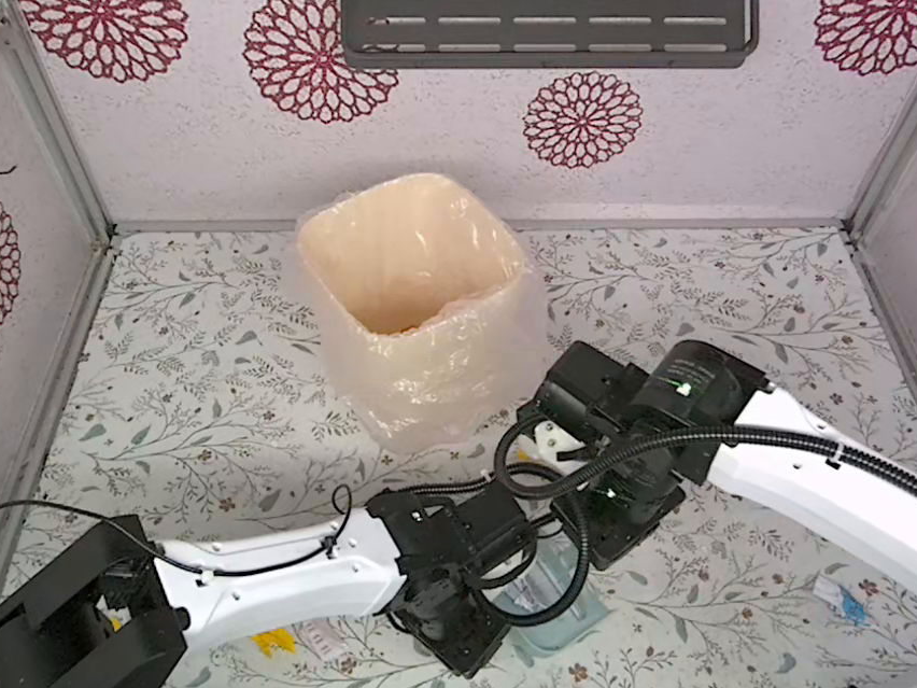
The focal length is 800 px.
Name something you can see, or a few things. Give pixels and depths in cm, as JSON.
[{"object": "blue white scrap", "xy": [834, 593], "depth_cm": 86.9}]
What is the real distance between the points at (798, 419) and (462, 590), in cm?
33.6
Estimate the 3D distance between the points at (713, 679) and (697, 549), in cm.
14.0
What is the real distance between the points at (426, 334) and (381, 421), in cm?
12.7
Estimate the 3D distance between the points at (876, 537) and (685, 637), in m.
0.452
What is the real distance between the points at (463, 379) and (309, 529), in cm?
28.7
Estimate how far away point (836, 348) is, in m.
1.101
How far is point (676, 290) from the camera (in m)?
1.165
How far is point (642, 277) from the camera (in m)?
1.180
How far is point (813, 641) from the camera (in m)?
0.854
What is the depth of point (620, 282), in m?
1.176
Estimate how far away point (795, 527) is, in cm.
93.7
